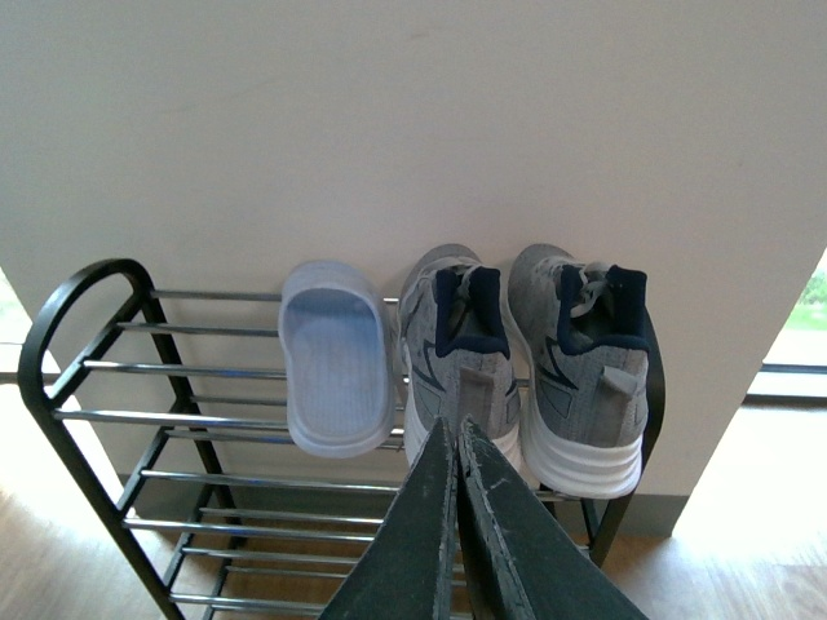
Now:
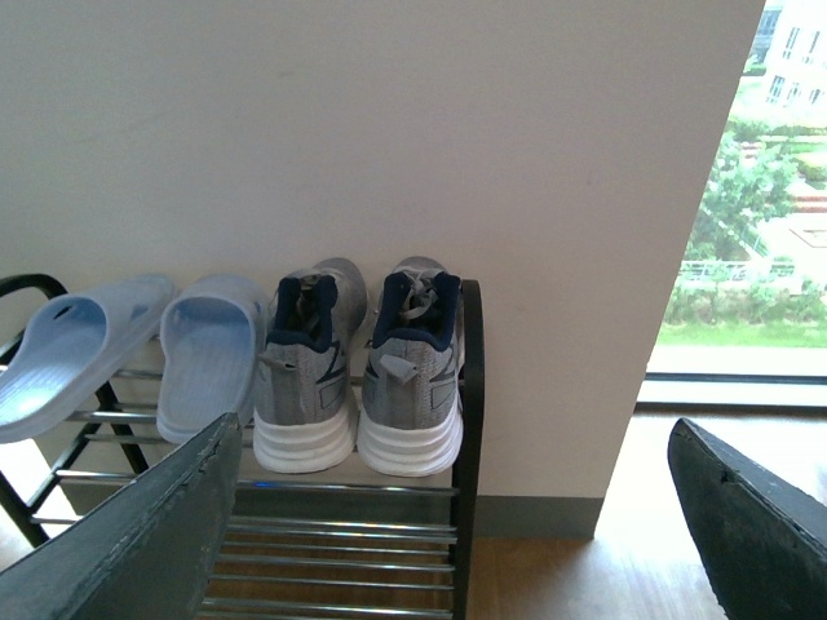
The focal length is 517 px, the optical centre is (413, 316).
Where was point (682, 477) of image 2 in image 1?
on the gripper
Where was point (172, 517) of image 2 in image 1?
on the gripper
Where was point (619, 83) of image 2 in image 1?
[656, 51]
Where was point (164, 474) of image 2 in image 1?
on the gripper
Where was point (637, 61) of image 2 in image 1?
[678, 25]
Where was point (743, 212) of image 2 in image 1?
hidden
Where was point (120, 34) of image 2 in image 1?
out of view
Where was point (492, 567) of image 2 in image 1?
hidden
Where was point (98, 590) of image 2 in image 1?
on the gripper
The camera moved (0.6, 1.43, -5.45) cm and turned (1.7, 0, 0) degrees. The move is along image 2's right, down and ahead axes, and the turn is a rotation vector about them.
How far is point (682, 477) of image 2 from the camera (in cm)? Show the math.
Same point in image 1: it moves with the camera, so can't triangulate
Depth ≈ 9.4 cm
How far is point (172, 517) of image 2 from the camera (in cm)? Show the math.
Same point in image 1: it moves with the camera, so can't triangulate
Depth ≈ 7.4 cm
